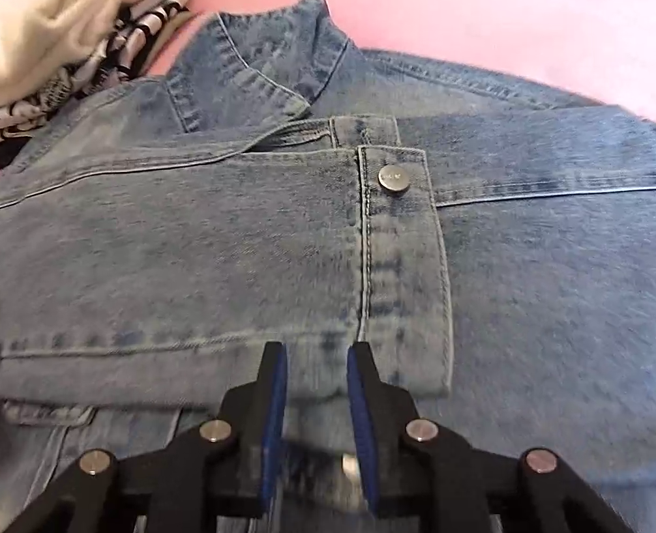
Distance from point (353,474) to point (495,30)? Use cm. Roughly is fine.
33 centimeters.
How much distance lies between point (9,246) and point (62,248), point to point? Use cm. Roughly is fine.
7 centimeters.
Would point (266,177) be more than 33 centimeters from the camera in this shot?
No.
Distance from camera: which is greater, point (604,180) or point (495,30)?
Point (495,30).
Say whether point (353,474) sits closer to the lens than point (62,248) does.
Yes.
how far away is point (604,180) from point (624,410)
Use cm. Roughly is fine.
12 centimeters.
What depth does the camera see point (9,246) at? Use cm. Roughly is fine.
24 centimeters.
